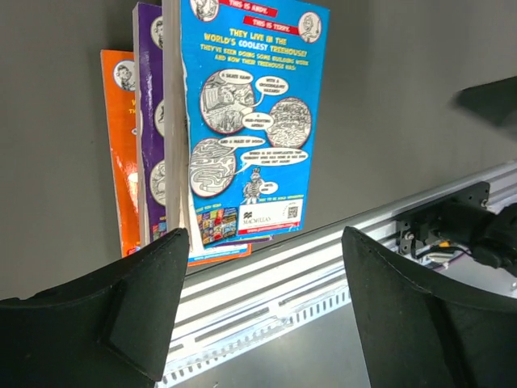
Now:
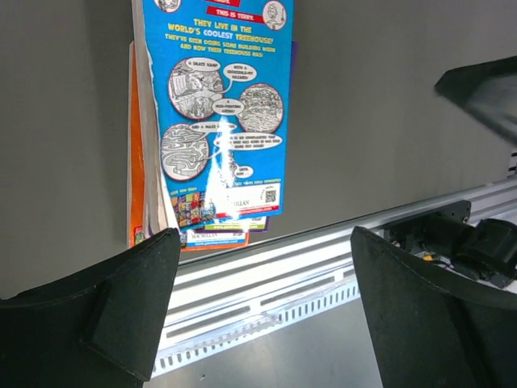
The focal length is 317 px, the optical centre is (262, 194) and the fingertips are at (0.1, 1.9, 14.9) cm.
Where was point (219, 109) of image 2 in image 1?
[248, 123]
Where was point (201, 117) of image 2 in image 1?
[230, 132]
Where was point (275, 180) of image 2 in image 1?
[298, 196]
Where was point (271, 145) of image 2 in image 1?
[296, 161]
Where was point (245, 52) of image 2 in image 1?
[278, 65]
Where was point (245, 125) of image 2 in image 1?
[274, 140]
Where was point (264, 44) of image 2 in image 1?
[298, 56]
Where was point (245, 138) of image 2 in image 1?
[273, 153]
